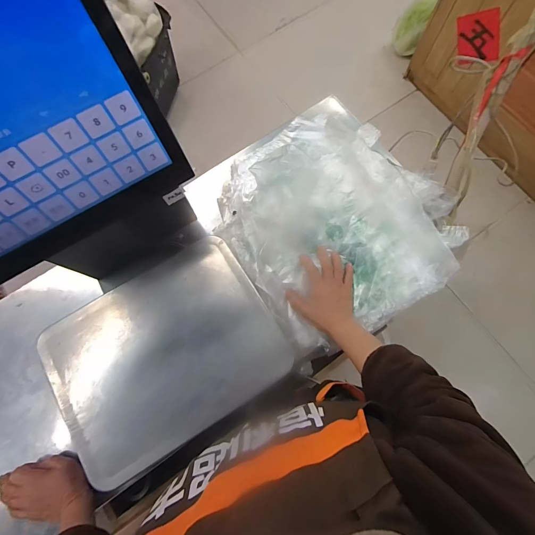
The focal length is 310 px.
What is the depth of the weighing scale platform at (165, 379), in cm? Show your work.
Endpoints: (63, 421), (262, 300)
Actual size ~ 41.4 cm
Size in pixels = sqrt((262 - 63)**2 + (421 - 300)**2) = 233 px
Distance = focal length * actual size / size in pixels = 310 * 41.4 / 233 = 55.1 cm
